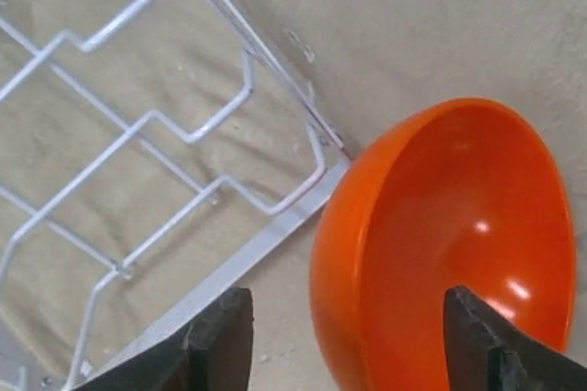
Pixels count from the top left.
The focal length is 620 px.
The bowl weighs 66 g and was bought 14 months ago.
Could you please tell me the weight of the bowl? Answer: 66 g
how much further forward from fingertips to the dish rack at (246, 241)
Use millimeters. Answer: 75
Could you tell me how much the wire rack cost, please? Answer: I'm sorry, but the photo doesn't show what the rack cost.
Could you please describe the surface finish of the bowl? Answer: Smooth and glossy
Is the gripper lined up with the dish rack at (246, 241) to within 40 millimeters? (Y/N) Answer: N.
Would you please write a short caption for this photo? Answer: A gripper reaches toward an orange bowl beside a white wire rack.
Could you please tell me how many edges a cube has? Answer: A cube has 12 edges.
